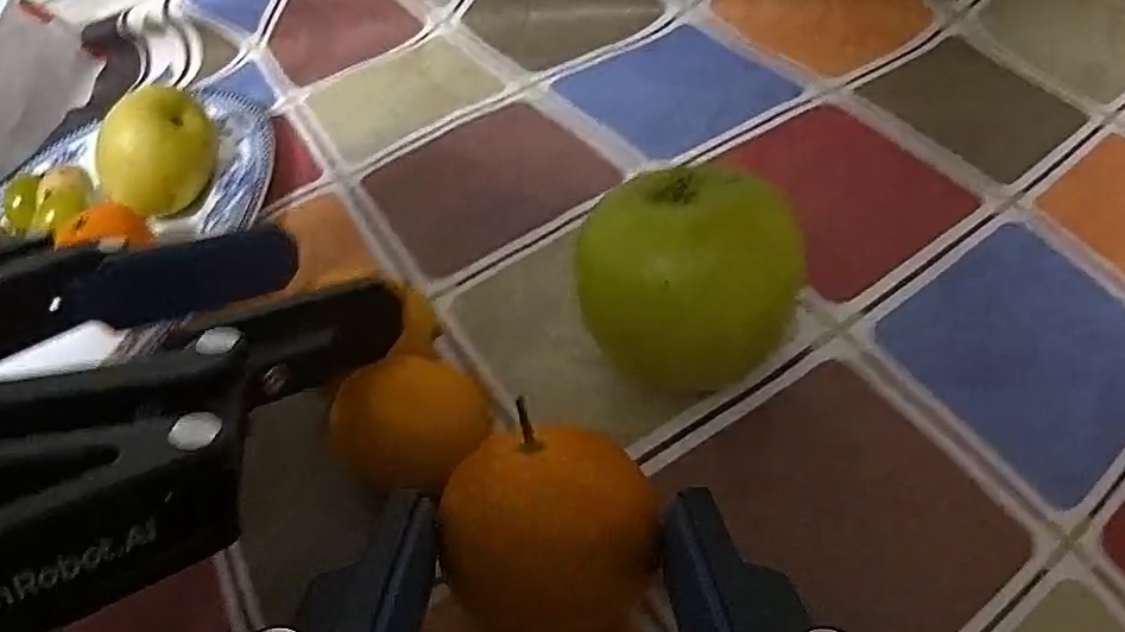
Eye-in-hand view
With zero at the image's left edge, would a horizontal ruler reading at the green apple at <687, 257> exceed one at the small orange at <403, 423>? yes
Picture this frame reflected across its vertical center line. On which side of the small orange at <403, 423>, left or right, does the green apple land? left
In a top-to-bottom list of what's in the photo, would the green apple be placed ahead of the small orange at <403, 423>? yes
